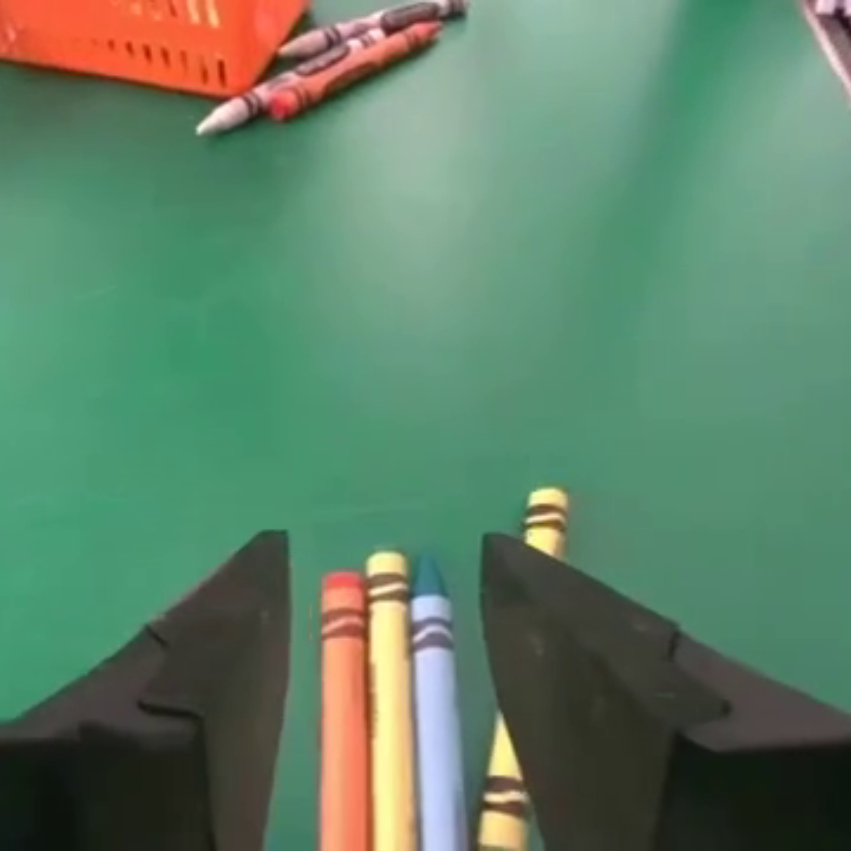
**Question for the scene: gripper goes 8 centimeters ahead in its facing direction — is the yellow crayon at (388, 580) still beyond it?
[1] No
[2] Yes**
1

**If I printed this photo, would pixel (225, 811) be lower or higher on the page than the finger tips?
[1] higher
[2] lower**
2

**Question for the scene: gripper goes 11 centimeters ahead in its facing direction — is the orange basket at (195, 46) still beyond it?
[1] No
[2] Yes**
2

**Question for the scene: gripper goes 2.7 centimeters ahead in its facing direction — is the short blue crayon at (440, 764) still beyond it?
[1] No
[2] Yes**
1

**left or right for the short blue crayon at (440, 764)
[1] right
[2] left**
1

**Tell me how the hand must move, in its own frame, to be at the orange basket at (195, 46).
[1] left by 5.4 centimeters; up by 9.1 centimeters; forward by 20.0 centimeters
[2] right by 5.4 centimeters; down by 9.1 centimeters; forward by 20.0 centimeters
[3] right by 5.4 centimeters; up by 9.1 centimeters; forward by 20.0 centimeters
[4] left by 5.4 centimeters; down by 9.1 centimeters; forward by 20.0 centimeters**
1

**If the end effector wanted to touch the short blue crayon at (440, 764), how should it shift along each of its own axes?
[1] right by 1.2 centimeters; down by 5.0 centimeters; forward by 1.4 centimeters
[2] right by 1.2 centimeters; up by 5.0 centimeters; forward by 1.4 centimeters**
1

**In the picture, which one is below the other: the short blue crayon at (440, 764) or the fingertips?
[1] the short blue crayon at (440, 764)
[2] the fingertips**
1

